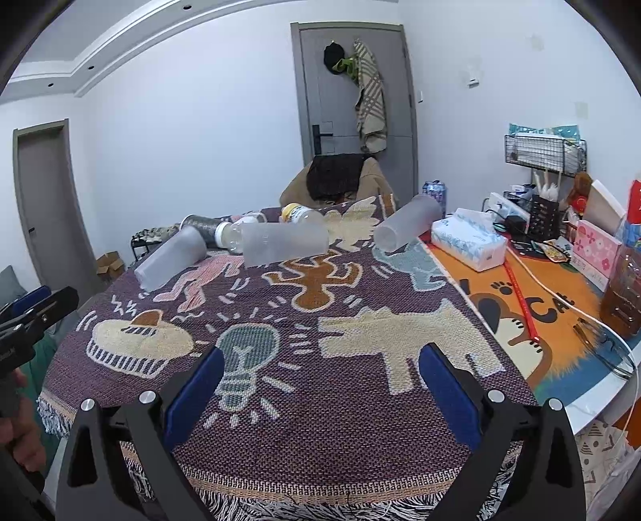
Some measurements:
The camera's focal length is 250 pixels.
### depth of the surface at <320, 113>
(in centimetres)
154.3 cm

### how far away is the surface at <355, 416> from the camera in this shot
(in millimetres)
181 mm

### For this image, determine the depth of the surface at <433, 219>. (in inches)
19.6 in

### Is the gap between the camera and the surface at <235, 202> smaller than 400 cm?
yes

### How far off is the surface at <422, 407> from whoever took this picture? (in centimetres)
17.7 cm

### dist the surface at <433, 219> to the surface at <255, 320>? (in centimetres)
42.7 cm

